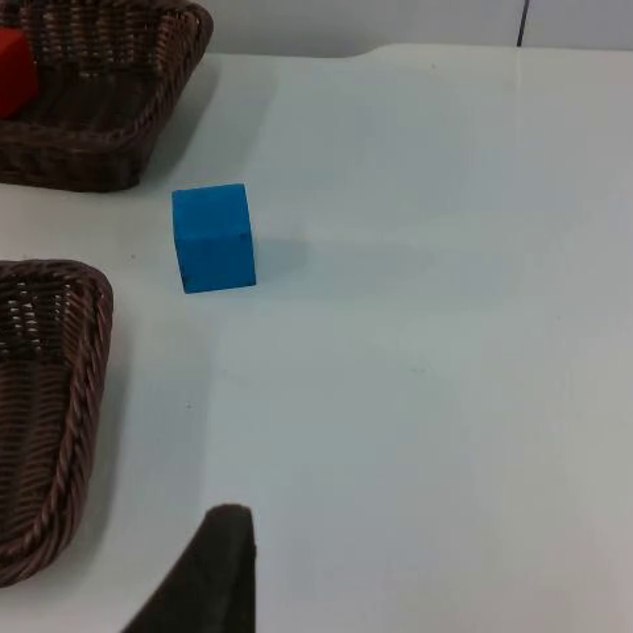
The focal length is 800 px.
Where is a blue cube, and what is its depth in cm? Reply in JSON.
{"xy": [214, 243], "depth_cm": 50.3}
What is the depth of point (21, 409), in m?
0.465
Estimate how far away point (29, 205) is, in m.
0.600
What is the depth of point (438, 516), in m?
0.423
